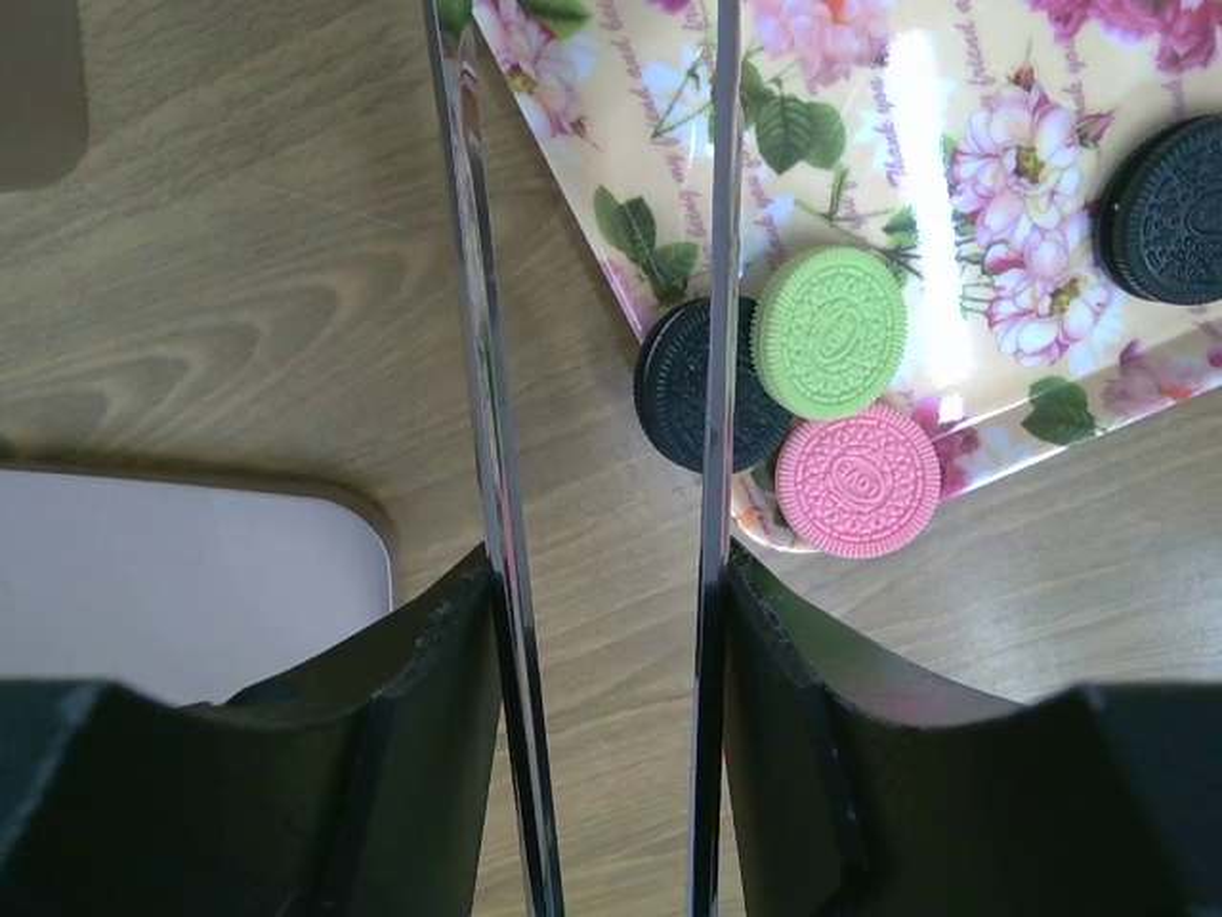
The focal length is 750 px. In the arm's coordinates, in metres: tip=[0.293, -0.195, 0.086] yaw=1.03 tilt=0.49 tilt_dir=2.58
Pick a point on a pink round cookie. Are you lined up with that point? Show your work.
Pink round cookie: at (860, 478)
Where the gripper would land: (608, 425)
Gap right in the image ~ 0.070 m
Gap up in the image ~ -0.010 m
Image right, in the arm's axes = (cos(yaw), sin(yaw)) = (cos(1.03), sin(1.03)) = (0.515, 0.857)
Image up, in the arm's axes = (-sin(yaw), cos(yaw)) = (-0.857, 0.515)
Move = gap right * image right + gap up * image up = 0.070 * (0.515, 0.857) + (-0.010) * (-0.857, 0.515) = (0.045, 0.055) m
New position = tip + move = (0.293, -0.195) + (0.045, 0.055) = (0.338, -0.140) m
Length of the move = sqrt(0.045**2 + 0.055**2) = 0.071 m
Lined up (within 0.02 m)? 0.071 >= 0.02, so no
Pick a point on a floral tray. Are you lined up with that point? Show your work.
Floral tray: at (940, 134)
Where the gripper would land: (608, 425)
Gap right in the image ~ 0.084 m
Gap up in the image ~ 0.078 m
Image right, in the arm's axes = (cos(yaw), sin(yaw)) = (cos(1.03), sin(1.03)) = (0.515, 0.857)
Image up, in the arm's axes = (-sin(yaw), cos(yaw)) = (-0.857, 0.515)
Move = gap right * image right + gap up * image up = 0.084 * (0.515, 0.857) + 0.078 * (-0.857, 0.515) = (-0.024, 0.112) m
New position = tip + move = (0.293, -0.195) + (-0.024, 0.112) = (0.269, -0.083) m
Length of the move = sqrt((-0.024)**2 + 0.112**2) = 0.115 m
Lined up (within 0.02 m)? 0.115 >= 0.02, so no
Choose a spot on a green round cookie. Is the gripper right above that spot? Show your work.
Green round cookie: at (829, 339)
Where the gripper would land: (608, 425)
Gap right in the image ~ 0.056 m
Gap up in the image ~ 0.030 m
Image right, in the arm's axes = (cos(yaw), sin(yaw)) = (cos(1.03), sin(1.03)) = (0.515, 0.857)
Image up, in the arm's axes = (-sin(yaw), cos(yaw)) = (-0.857, 0.515)
Move = gap right * image right + gap up * image up = 0.056 * (0.515, 0.857) + 0.030 * (-0.857, 0.515) = (0.003, 0.063) m
New position = tip + move = (0.293, -0.195) + (0.003, 0.063) = (0.296, -0.132) m
Length of the move = sqrt(0.003**2 + 0.063**2) = 0.063 m
Lined up (within 0.02 m)? 0.063 >= 0.02, so no
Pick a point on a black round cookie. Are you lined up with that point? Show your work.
Black round cookie: at (1169, 220)
Where the gripper would land: (608, 425)
Gap right in the image ~ 0.139 m
Gap up in the image ~ 0.059 m
Image right, in the arm's axes = (cos(yaw), sin(yaw)) = (cos(1.03), sin(1.03)) = (0.515, 0.857)
Image up, in the arm's axes = (-sin(yaw), cos(yaw)) = (-0.857, 0.515)
Move = gap right * image right + gap up * image up = 0.139 * (0.515, 0.857) + 0.059 * (-0.857, 0.515) = (0.021, 0.150) m
New position = tip + move = (0.293, -0.195) + (0.021, 0.150) = (0.314, -0.045) m
Length of the move = sqrt(0.021**2 + 0.150**2) = 0.151 m
Lined up (within 0.02 m)? 0.151 >= 0.02, so no
